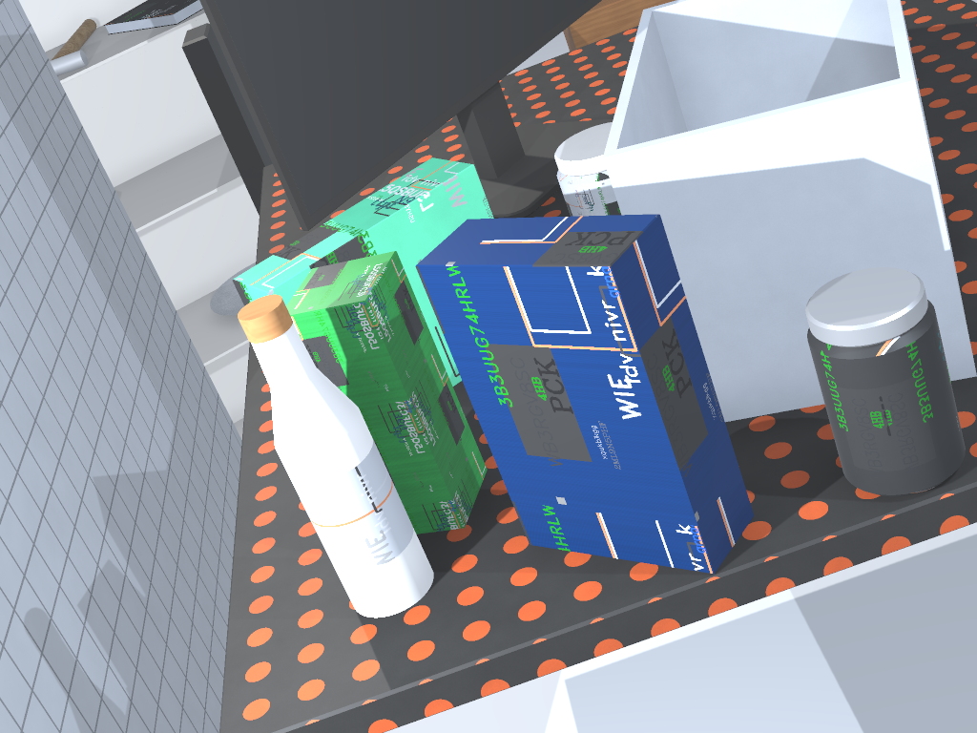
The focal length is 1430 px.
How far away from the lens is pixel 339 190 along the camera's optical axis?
54.08 inches

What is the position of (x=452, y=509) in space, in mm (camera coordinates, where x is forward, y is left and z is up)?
(1017, 26, -102)

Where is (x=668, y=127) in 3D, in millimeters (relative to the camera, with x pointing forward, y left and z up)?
(1139, -144, 191)

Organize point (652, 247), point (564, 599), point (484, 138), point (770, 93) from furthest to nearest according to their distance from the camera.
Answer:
point (484, 138) → point (770, 93) → point (564, 599) → point (652, 247)

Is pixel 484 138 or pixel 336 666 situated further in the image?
pixel 484 138

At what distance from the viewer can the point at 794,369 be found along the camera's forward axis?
99.5 centimetres

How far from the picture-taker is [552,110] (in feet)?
5.660

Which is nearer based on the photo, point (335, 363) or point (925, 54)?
point (335, 363)

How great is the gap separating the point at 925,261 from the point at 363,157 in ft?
2.071

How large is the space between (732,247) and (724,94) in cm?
29.2

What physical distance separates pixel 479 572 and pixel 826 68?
20.45 inches

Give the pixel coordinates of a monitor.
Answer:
(392, 90)

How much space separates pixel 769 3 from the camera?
115.4 centimetres

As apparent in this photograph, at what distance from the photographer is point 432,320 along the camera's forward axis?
1185 mm

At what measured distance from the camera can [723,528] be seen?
894 millimetres

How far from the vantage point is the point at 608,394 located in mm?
847

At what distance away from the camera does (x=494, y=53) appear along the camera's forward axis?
1534 mm

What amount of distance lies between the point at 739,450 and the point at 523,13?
740 millimetres
